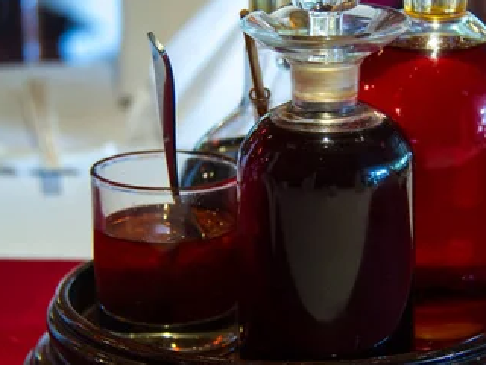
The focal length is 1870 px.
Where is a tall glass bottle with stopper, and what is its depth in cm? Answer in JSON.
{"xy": [447, 88], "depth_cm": 65.5}
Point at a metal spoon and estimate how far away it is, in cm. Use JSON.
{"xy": [170, 131], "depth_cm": 66.5}
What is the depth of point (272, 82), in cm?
73.2
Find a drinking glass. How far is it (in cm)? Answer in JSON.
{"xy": [167, 250], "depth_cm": 65.3}
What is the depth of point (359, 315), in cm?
62.5
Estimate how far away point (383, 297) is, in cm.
62.6
